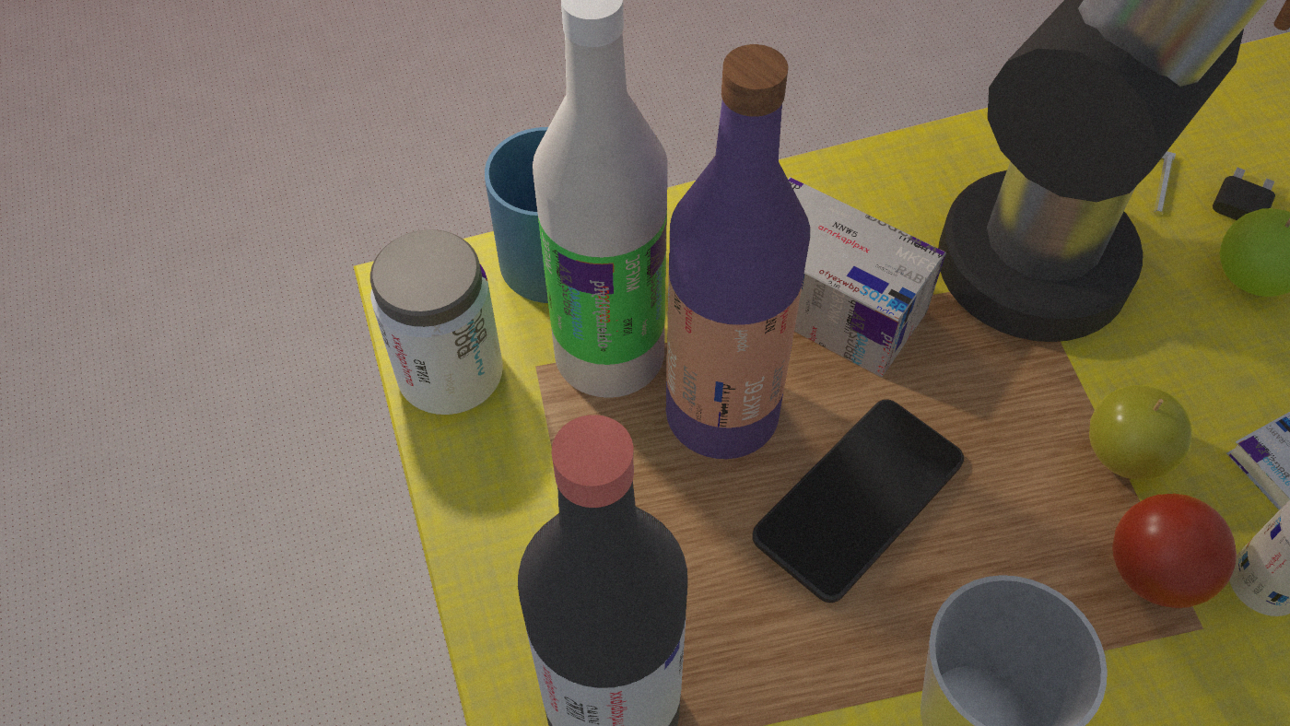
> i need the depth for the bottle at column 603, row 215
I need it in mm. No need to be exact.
652 millimetres
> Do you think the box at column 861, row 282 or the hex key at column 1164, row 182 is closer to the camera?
the box
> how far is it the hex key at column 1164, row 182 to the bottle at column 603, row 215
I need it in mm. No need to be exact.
489 millimetres
